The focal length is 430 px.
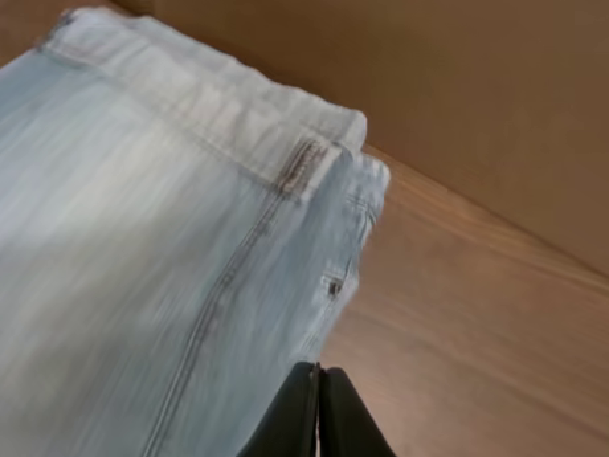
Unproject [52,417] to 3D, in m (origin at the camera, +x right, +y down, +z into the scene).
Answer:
(-0.130, 0.098, 0.225)

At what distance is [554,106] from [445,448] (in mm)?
300

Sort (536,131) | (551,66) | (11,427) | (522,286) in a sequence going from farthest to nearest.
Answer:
(522,286)
(536,131)
(551,66)
(11,427)

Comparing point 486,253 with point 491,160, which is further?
point 486,253

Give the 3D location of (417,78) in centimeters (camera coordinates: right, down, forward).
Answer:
(9.7, -12.7, 36.3)

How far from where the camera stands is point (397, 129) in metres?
0.424

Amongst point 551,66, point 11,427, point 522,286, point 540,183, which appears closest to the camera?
point 11,427

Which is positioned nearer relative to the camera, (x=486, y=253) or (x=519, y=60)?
(x=519, y=60)

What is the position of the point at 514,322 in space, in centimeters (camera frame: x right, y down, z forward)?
(21.4, 9.6, 42.7)

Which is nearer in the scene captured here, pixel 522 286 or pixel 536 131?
pixel 536 131

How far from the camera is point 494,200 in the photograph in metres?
0.448

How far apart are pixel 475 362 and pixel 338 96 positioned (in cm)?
29.0

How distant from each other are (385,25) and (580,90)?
0.500ft

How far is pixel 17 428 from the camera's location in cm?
22.2

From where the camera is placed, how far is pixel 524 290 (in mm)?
442

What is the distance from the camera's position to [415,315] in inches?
15.99

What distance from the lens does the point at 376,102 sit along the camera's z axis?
408 millimetres

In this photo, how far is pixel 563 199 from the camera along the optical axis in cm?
40.2

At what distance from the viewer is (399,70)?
0.365 metres

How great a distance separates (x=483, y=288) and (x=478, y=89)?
7.87 inches

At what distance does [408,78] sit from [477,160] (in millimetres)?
110

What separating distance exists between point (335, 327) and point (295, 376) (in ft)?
1.017

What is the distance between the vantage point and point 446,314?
413mm
